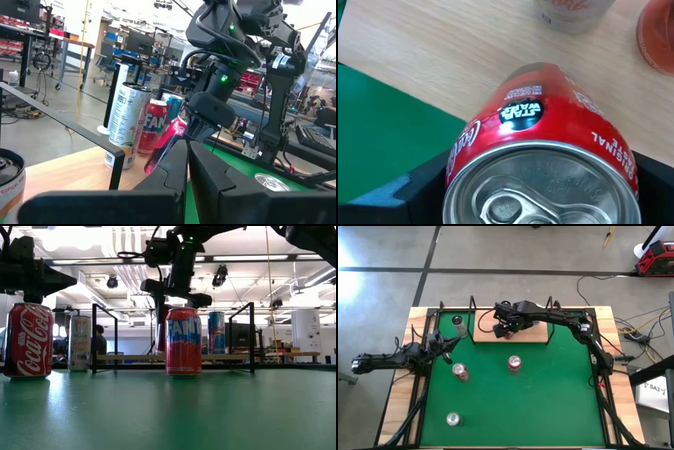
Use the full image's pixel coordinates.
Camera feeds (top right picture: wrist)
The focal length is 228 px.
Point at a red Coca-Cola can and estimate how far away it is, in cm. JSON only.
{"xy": [542, 125], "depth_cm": 6.5}
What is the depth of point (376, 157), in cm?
25.6
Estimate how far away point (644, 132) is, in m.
0.178
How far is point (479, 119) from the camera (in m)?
0.077
